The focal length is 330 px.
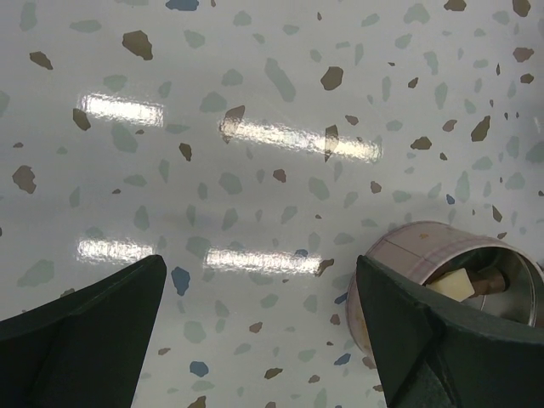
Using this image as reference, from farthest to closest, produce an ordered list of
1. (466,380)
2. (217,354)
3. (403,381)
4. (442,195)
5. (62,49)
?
1. (442,195)
2. (217,354)
3. (62,49)
4. (403,381)
5. (466,380)

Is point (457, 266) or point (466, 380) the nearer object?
point (466, 380)

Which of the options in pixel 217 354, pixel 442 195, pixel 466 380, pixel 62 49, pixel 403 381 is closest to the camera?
pixel 466 380

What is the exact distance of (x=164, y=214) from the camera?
22.6cm

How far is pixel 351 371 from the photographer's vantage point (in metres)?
0.29

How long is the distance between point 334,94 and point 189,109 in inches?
4.08

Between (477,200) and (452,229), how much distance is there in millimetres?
62

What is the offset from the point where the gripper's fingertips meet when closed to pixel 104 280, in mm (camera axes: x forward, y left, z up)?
(-40, 49, 0)

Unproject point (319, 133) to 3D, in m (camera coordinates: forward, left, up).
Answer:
(0.243, -0.030, 0.054)

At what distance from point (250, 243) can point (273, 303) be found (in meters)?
0.05

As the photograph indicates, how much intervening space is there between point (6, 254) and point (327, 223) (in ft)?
0.71

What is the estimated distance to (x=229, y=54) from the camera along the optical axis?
0.22 metres

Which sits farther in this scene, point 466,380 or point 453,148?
point 453,148

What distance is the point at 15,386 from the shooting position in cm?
6.3

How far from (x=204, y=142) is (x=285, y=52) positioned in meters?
0.08

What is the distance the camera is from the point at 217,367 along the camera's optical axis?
25.6 cm

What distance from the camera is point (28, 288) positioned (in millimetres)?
214

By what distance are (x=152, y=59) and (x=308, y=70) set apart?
0.10 meters

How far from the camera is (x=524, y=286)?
258 mm

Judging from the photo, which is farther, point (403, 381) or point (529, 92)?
point (529, 92)

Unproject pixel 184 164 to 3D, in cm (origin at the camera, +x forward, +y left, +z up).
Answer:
(22.4, 6.3, 2.9)

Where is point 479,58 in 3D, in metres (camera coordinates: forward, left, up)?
(0.264, -0.163, 0.120)

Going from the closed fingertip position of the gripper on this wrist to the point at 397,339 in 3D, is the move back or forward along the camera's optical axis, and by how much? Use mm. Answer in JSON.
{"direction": "back", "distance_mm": 48}

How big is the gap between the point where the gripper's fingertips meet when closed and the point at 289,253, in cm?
10.7

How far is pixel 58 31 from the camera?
0.634 feet

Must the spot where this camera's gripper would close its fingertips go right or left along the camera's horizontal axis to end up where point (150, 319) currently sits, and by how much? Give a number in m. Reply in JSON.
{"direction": "left", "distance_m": 0.042}

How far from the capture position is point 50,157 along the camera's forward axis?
204 millimetres
